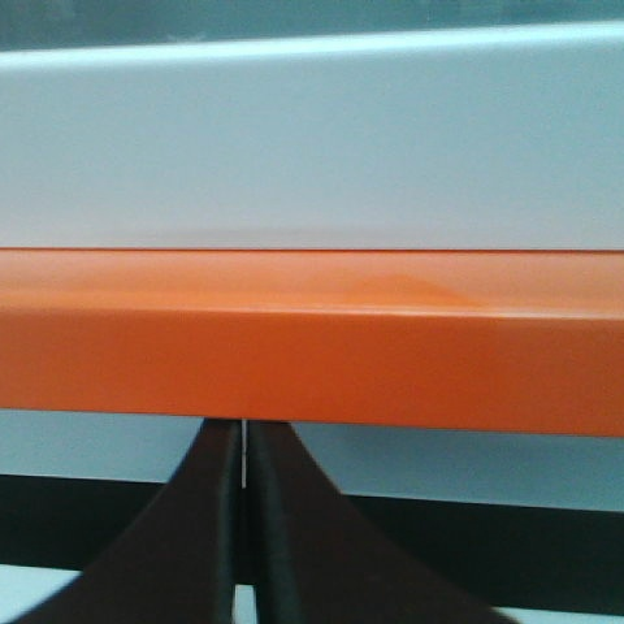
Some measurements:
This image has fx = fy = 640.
> To aim at the orange bar, where should the TCP go, across and up or down? Answer in a sentence.
The alignment correction needed for the orange bar in the gripper's own frame is 4.1 cm right and 2.7 cm up.
